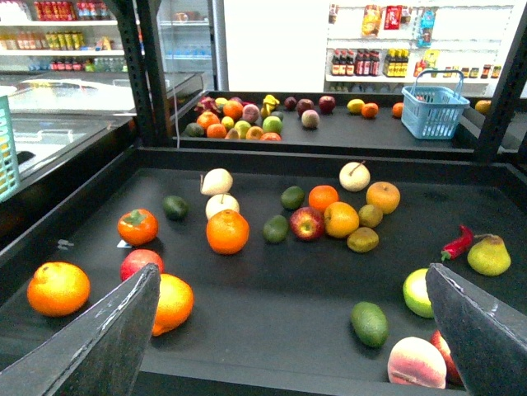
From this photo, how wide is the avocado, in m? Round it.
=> 0.05 m
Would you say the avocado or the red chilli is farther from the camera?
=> the red chilli
